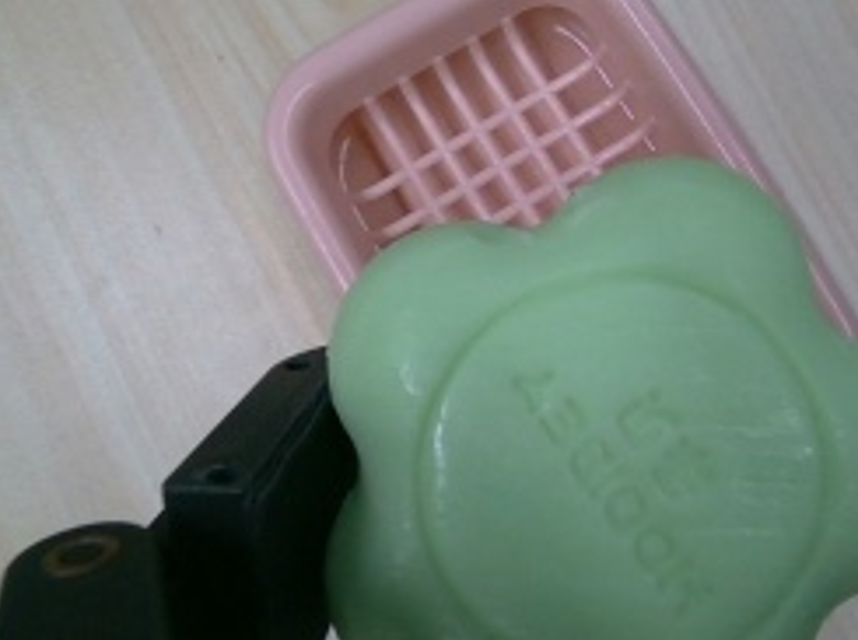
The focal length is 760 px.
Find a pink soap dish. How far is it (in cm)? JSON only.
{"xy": [516, 82], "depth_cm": 17.0}
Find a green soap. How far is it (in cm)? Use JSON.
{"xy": [646, 452], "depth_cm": 6.9}
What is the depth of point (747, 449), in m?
0.07
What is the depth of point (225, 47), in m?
0.19
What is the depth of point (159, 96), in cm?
18.9
